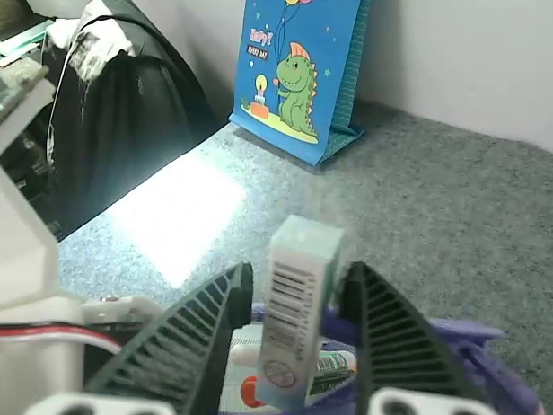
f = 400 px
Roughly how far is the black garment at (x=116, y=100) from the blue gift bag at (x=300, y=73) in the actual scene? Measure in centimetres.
36.8 centimetres
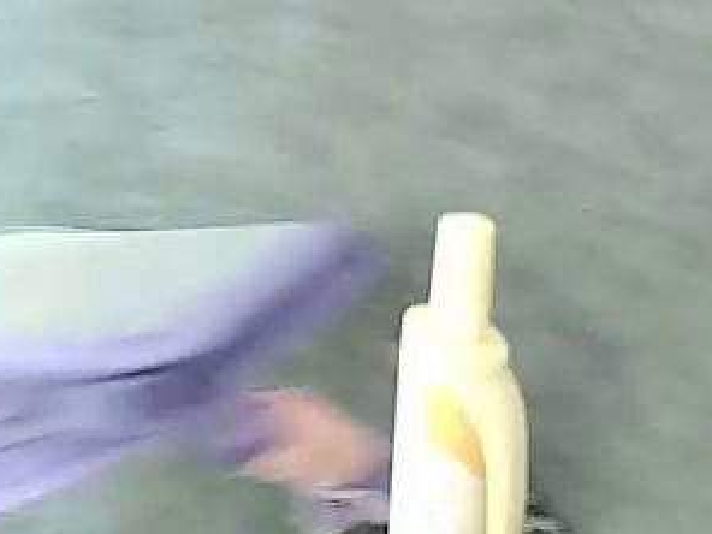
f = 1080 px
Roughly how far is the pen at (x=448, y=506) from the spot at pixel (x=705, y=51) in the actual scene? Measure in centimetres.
28.6 centimetres
